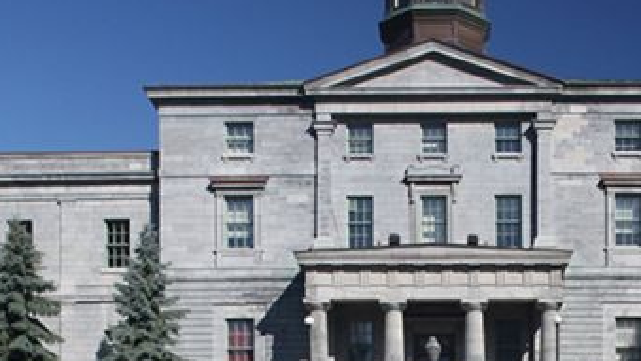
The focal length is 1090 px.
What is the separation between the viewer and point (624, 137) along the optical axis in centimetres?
4290

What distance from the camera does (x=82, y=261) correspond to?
46.2 m

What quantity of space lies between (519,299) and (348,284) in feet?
20.5

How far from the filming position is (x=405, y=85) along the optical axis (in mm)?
43369

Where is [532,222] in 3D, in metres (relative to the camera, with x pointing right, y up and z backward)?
(8.35, -1.64, -42.60)

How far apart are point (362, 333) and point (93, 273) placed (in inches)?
455

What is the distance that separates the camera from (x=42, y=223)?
4669 centimetres

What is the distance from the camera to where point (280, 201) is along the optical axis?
44.2 meters

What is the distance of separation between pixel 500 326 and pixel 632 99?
10.5 m

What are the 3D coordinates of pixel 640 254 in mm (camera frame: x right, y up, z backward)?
(12613, -2924, -42273)

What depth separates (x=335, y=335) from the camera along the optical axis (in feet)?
139

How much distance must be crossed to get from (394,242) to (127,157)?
1205cm

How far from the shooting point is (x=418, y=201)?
43.2 m

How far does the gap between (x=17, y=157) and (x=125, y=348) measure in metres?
10.4

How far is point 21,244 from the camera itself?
142 feet

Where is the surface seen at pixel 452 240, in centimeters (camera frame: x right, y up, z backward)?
(522, -238, -4288)

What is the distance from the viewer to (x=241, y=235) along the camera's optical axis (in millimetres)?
44575

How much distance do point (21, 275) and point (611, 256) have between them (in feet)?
74.5
